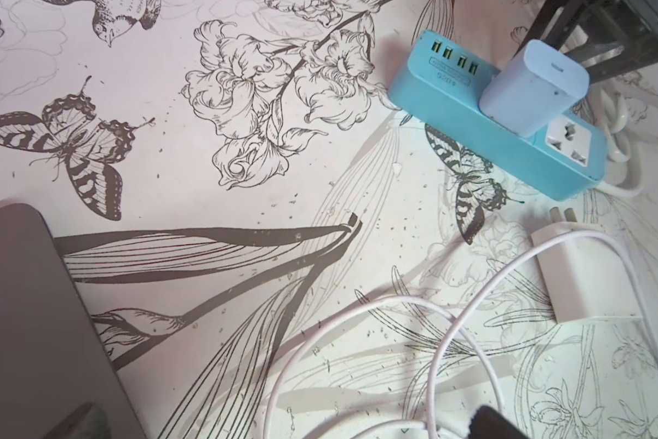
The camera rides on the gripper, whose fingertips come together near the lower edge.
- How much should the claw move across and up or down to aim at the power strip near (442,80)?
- Getting the TCP in line with the power strip near (442,80) takes 10.9 centimeters to the right and 5.0 centimeters up.
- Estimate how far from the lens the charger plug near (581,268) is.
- The distance from the camera to the charger plug near (581,268) is 23.3 centimeters.
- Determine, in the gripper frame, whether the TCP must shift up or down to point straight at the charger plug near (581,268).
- In the gripper's frame, the vertical direction toward the charger plug near (581,268) is down.
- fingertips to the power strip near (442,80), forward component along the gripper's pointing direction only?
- Measured along the approach axis, the fingertips are short of the power strip near (442,80) by 21.2 centimeters.
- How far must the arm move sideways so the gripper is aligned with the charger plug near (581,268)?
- Compared with the fingertips, the charger plug near (581,268) sits off to the side by 18.6 centimeters to the right.
